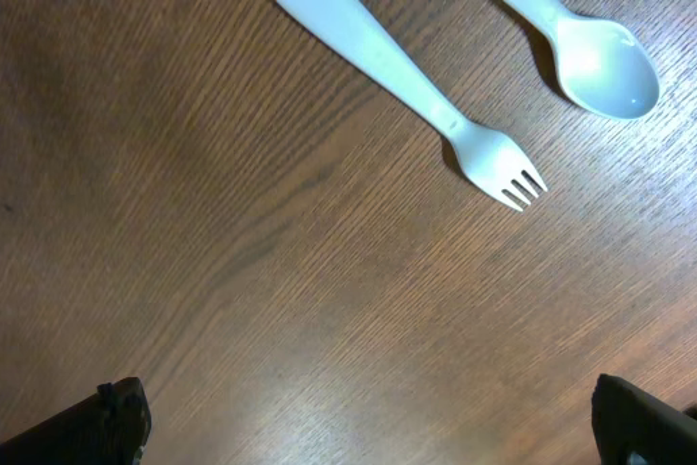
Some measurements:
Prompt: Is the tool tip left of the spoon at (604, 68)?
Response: yes

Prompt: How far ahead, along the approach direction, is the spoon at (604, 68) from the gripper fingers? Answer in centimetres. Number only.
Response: 12.9

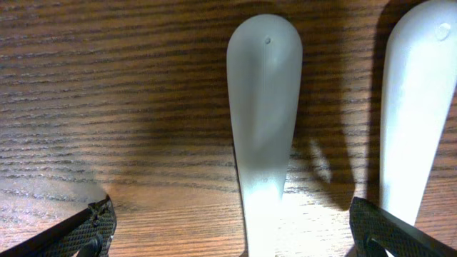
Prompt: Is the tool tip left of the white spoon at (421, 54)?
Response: yes

